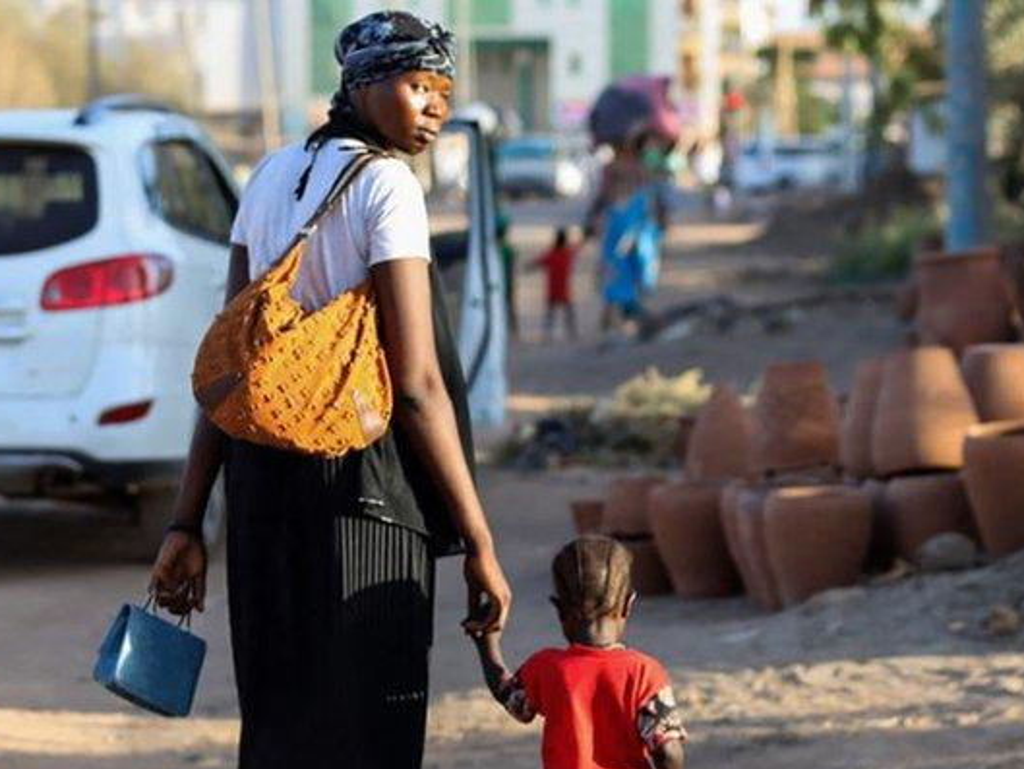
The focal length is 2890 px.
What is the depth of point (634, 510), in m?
11.312
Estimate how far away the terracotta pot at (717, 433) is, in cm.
1151.6
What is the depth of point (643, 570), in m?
11.289
